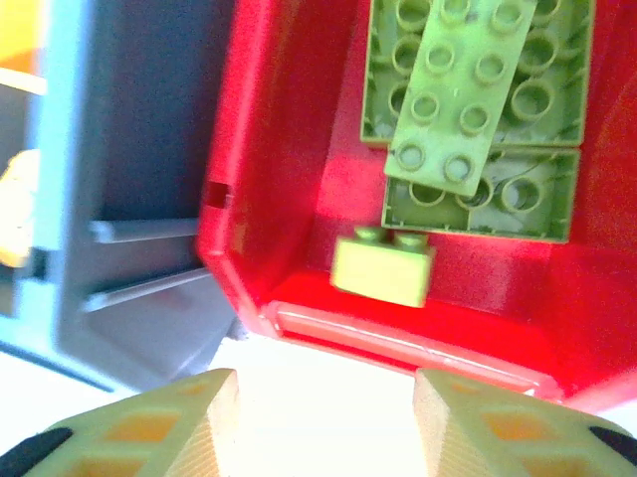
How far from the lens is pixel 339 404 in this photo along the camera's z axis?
7.24 inches

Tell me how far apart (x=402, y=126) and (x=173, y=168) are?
0.246 feet

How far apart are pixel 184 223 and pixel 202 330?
6.4 cm

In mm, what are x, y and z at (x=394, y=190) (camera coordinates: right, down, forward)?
(28, -20, 146)

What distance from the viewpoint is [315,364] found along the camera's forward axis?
18.6cm

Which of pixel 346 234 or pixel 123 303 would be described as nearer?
pixel 123 303

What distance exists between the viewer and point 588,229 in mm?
122

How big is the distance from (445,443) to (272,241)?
8.4 cm

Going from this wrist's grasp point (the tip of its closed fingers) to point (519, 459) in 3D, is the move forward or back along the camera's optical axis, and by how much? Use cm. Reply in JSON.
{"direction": "back", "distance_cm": 3.7}

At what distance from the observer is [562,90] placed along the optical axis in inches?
5.20

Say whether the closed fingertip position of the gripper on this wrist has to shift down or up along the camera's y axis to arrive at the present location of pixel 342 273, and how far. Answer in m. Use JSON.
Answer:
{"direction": "up", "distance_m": 0.023}

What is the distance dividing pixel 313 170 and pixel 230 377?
0.10 metres

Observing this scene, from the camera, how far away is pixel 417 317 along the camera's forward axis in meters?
0.14

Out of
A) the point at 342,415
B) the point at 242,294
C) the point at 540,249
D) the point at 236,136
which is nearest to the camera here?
the point at 236,136

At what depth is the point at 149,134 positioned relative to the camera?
0.303ft

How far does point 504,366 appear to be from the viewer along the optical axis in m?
0.12

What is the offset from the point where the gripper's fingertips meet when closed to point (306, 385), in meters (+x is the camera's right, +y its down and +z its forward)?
(-0.008, 0.034, 0.095)

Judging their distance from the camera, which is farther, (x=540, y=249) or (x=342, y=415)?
(x=342, y=415)

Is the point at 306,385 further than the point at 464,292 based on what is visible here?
Yes

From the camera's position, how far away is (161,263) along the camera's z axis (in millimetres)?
107

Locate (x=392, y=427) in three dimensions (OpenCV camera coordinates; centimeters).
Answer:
(3.3, 8.5, 17.8)

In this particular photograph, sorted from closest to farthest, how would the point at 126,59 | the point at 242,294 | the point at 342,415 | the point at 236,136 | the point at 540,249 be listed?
the point at 126,59, the point at 236,136, the point at 242,294, the point at 540,249, the point at 342,415

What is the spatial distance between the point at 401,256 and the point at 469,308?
0.05m

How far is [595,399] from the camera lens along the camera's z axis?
0.346 ft

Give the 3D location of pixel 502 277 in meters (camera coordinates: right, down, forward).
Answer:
(0.074, 0.014, 0.158)

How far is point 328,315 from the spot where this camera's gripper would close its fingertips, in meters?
0.04

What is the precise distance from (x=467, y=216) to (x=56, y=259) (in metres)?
0.13
